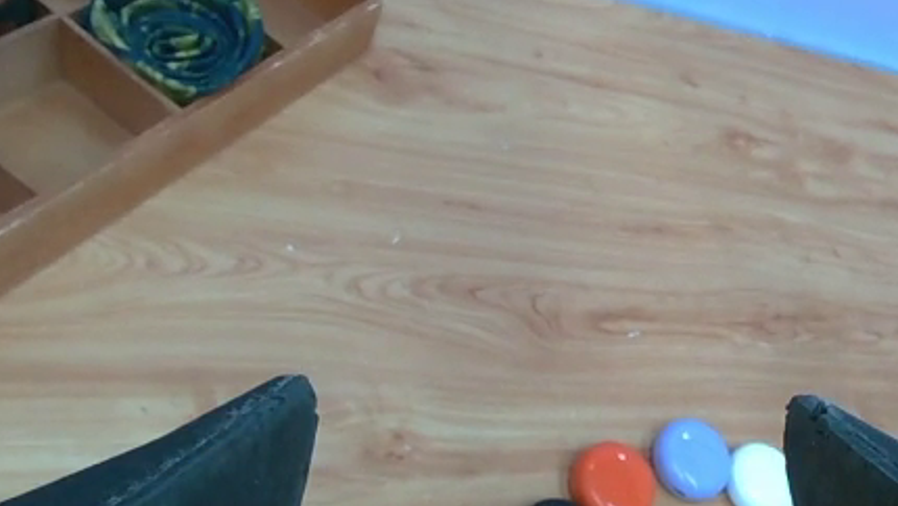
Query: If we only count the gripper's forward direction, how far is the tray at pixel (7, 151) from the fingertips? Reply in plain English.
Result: Along the tool axis, the tray at pixel (7, 151) sits beyond the tool tip by 24.0cm.
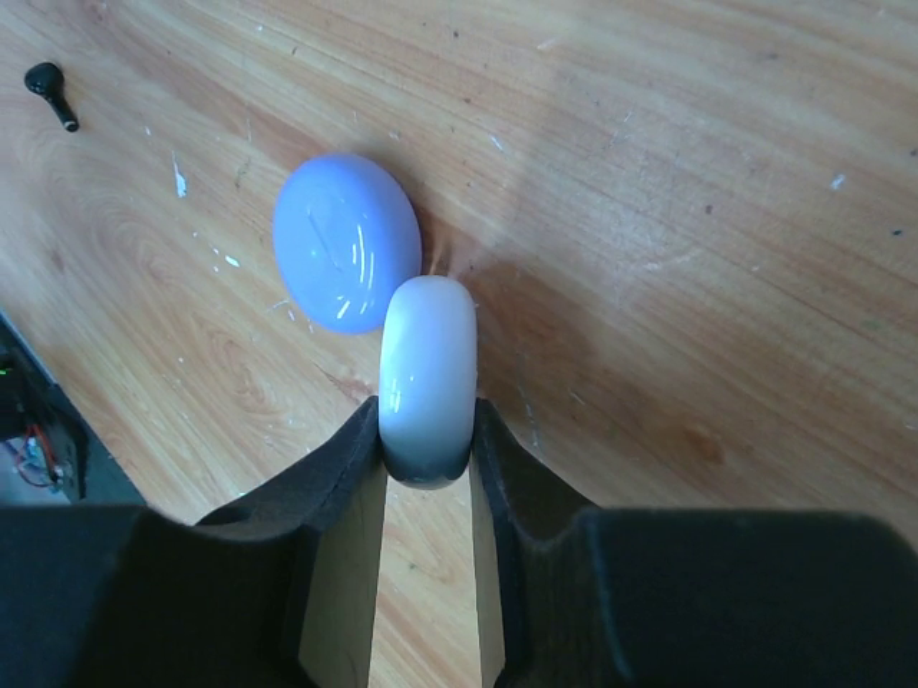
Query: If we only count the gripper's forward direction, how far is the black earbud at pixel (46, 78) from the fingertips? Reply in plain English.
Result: Along the tool axis, the black earbud at pixel (46, 78) sits beyond the tool tip by 18.2cm.
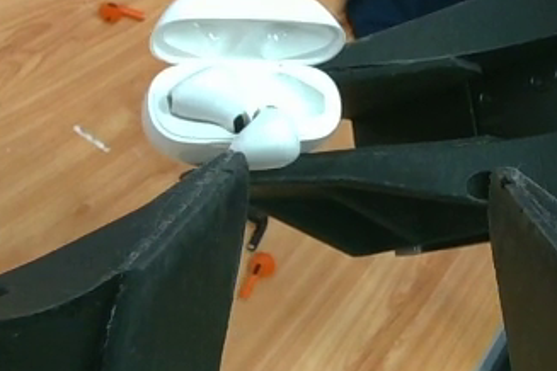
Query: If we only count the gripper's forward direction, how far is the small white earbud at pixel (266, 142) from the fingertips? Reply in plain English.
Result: Along the tool axis, the small white earbud at pixel (266, 142) sits beyond the tool tip by 1.0cm.
